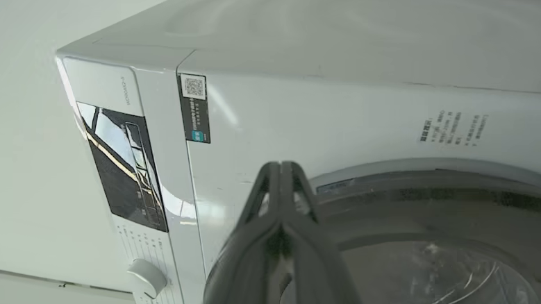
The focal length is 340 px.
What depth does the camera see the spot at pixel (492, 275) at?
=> 43.4 cm
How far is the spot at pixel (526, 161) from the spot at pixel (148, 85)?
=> 33.3 cm
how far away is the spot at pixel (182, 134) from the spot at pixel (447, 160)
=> 23.9 cm
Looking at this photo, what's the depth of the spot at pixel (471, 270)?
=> 43.9 cm
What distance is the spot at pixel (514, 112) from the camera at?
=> 26.5 cm
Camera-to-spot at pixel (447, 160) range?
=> 29.4 cm
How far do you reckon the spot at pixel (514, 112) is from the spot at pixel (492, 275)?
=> 27.2 cm
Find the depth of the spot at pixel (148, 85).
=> 31.0 cm
